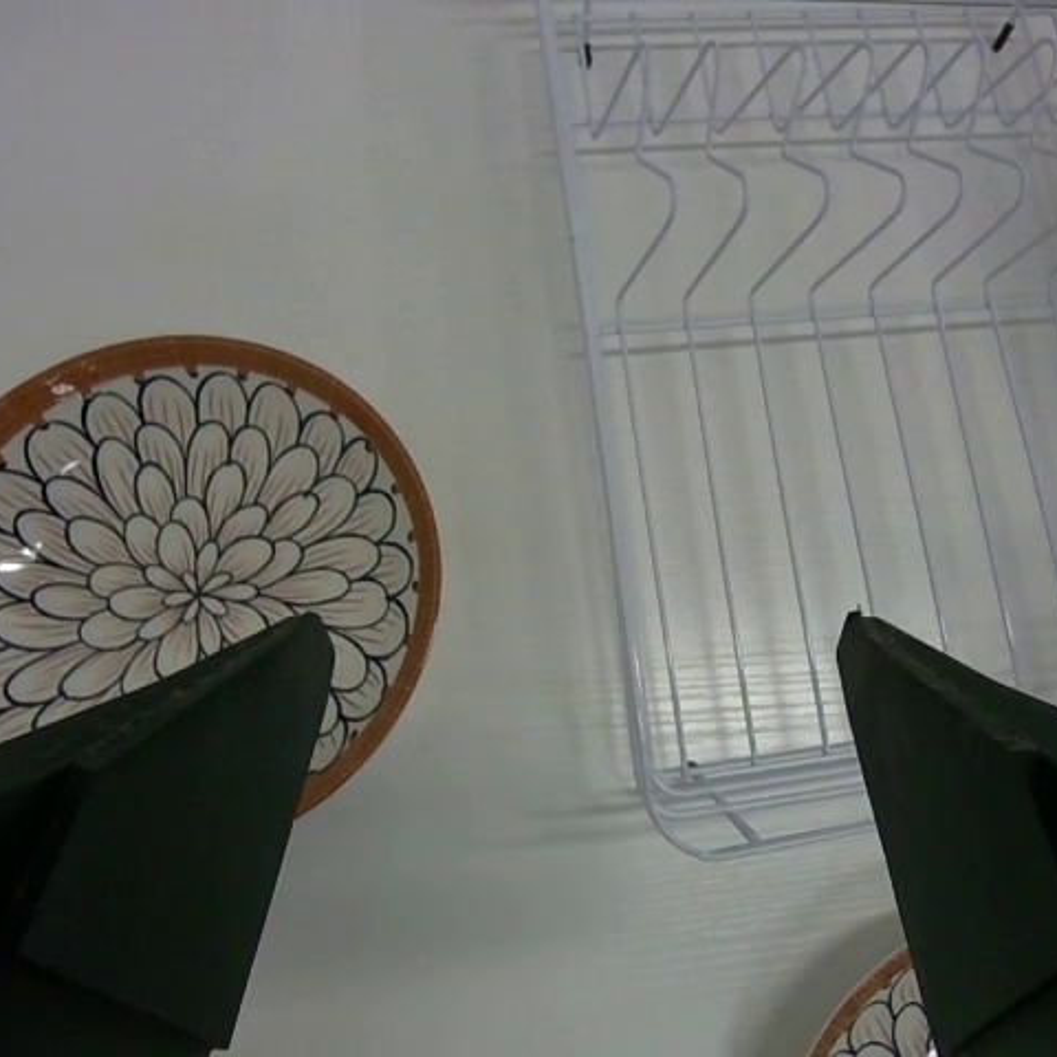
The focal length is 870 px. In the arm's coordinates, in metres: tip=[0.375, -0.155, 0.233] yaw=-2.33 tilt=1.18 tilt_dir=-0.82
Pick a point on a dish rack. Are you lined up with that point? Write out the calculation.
Dish rack: pixel (945, 335)
Going straight down, the gripper lands at: (534, 733)
Offset right in the image ≈ 0.201 m
Offset up in the image ≈ 0.191 m
Image right, in the arm's axes = (cos(yaw), sin(yaw)) = (cos(-2.33), sin(-2.33)) = (-0.688, -0.725)
Image up, in the arm's axes = (-sin(yaw), cos(yaw)) = (0.725, -0.688)
Move = offset right × image right + offset up × image up = 0.201 × (-0.688, -0.725) + 0.191 × (0.725, -0.688) = (0.000, -0.277) m
New position = tip + move = (0.375, -0.155) + (0.000, -0.277) = (0.375, -0.432) m
Length of the move = √(0.000² + (-0.277)²) = 0.277 m
Lined up (within 0.02 m)? 0.277 ≥ 0.02, so no
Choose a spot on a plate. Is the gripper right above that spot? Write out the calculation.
Plate: pixel (166, 496)
Going straight down, the gripper lands at: (534, 733)
Offset right in the image ≈ -0.157 m
Offset up in the image ≈ 0.097 m
Image right, in the arm's axes = (cos(yaw), sin(yaw)) = (cos(-2.33), sin(-2.33)) = (-0.688, -0.725)
Image up, in the arm's axes = (-sin(yaw), cos(yaw)) = (0.725, -0.688)
Move = offset right × image right + offset up × image up = -0.157 × (-0.688, -0.725) + 0.097 × (0.725, -0.688) = (0.178, 0.047) m
New position = tip + move = (0.375, -0.155) + (0.178, 0.047) = (0.553, -0.108) m
Length of the move = √(0.178² + 0.047²) = 0.184 m
Lined up (within 0.02 m)? 0.184 ≥ 0.02, so no
